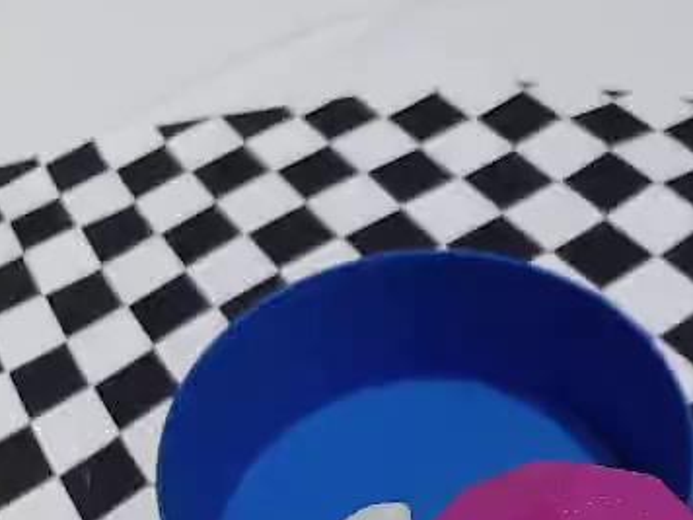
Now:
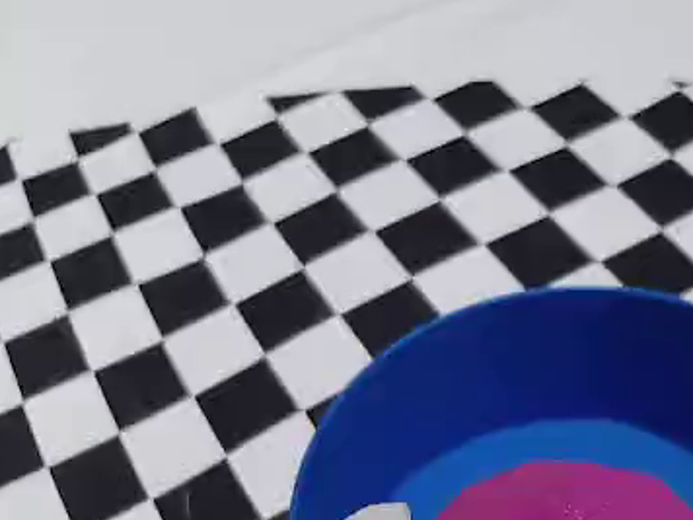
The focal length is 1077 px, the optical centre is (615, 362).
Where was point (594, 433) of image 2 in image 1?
[436, 390]
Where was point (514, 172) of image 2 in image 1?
[372, 173]
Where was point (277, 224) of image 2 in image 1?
[164, 235]
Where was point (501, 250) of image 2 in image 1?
[357, 240]
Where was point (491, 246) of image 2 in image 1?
[349, 238]
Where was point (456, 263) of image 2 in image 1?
[318, 255]
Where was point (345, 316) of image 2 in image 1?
[222, 307]
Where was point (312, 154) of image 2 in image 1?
[195, 172]
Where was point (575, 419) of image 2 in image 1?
[419, 380]
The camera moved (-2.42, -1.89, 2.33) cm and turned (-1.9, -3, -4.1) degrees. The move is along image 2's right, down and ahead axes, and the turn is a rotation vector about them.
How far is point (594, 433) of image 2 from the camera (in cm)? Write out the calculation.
In image 1: (436, 390)
Lens distortion: small
Without the rotation = (436, 390) rotated by (1.9, 3, 4.1) degrees = (493, 343)
Disparity in x = 493 - 594 = -101 px
Pixels from centre = 493 - 615 = -122 px
Depth = (focal length * move right - pixels from centre * move ahead) / disparity = (1077 * (-2.42) - (-122) * 2.33) / (-101) = (-2606.34 - (-284.26)) / (-101) = -2322.08 / (-101) = 23.0 cm
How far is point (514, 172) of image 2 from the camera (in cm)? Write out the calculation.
In image 1: (372, 173)
Lens distortion: too large to triangulate
Depth by eye: about 27.8 cm
